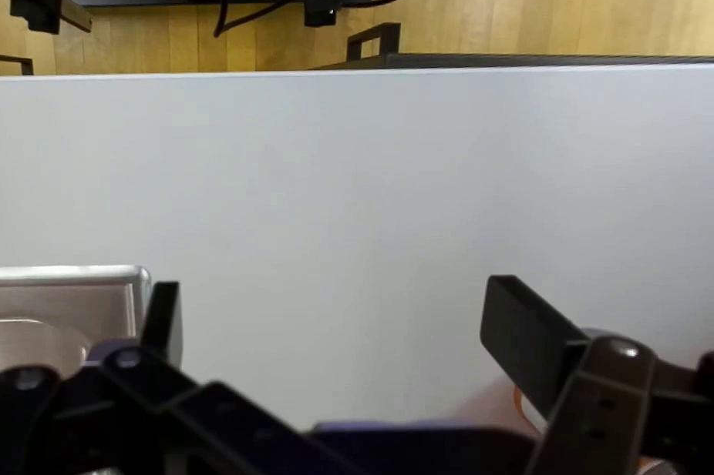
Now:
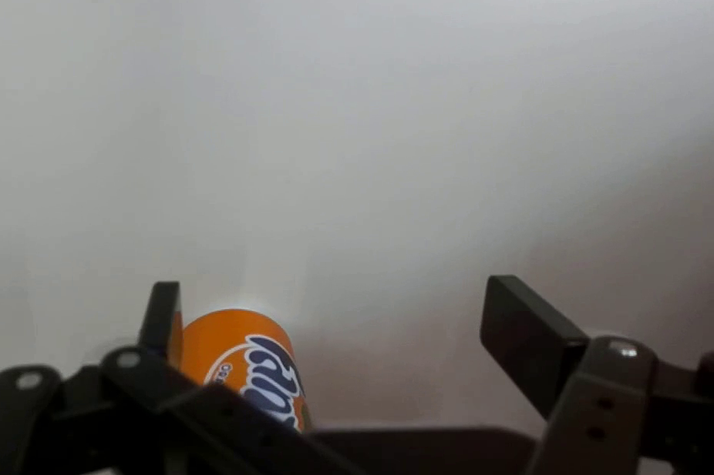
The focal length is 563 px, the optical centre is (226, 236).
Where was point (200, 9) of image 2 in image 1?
[532, 152]
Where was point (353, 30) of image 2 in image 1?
[633, 150]
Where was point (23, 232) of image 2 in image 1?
[410, 309]
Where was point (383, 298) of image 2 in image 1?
[671, 333]
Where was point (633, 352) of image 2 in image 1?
on the gripper
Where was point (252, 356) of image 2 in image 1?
hidden
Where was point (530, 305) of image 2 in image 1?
on the gripper
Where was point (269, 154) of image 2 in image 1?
[579, 236]
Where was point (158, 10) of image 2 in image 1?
[505, 156]
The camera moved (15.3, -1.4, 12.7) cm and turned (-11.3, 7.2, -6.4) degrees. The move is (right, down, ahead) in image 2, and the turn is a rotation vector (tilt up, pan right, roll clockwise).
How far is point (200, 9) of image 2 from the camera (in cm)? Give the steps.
Same point in image 1: (532, 152)
Lens distortion: small
Without the rotation = (532, 152) rotated by (11.3, -7.2, 6.4) degrees = (470, 73)
Shift in x = 470 - 200 = 270 px
Pixels from centre = 470 - 226 = 244 px
Depth = (focal length * move right - pixels from centre * move ahead) / shift = (563 * 15.3 - 244 * 12.7) / 270 = (8613.9 - 3098.8) / 270 = 5515.1 / 270 = 20.4 cm
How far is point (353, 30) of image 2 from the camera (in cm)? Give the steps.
Same point in image 1: (633, 150)
Lens distortion: small
Without the rotation = (633, 150) rotated by (11.3, -7.2, 6.4) degrees = (560, 85)
Shift in x = 560 - 353 = 207 px
Pixels from centre = 560 - 226 = 334 px
Depth = (focal length * move right - pixels from centre * move ahead) / shift = (563 * 15.3 - 334 * 12.7) / 207 = (8613.9 - 4241.8) / 207 = 4372.1 / 207 = 21.1 cm
